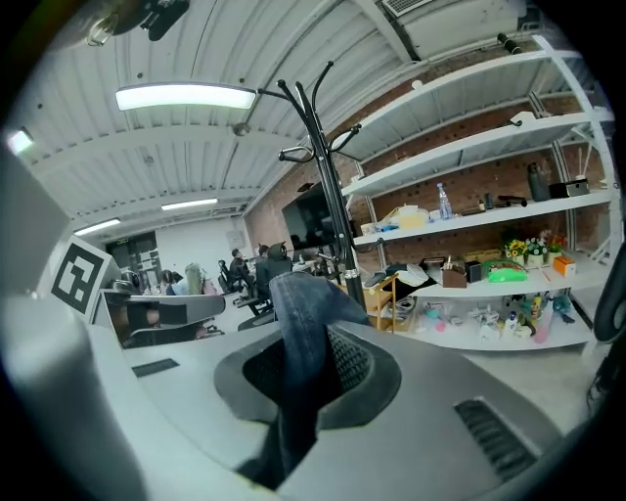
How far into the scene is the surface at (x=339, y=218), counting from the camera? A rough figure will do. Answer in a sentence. From where the picture was taken, the surface at (x=339, y=218) is about 0.43 m away.
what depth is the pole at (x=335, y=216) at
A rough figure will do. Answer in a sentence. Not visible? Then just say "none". The camera's distance to the pole at (x=335, y=216) comes out to 0.43 m.
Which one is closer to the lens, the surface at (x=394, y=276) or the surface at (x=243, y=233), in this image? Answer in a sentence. Out of the surface at (x=394, y=276) and the surface at (x=243, y=233), closest to the camera is the surface at (x=394, y=276).
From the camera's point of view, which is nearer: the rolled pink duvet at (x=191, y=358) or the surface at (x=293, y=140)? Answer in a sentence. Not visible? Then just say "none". none
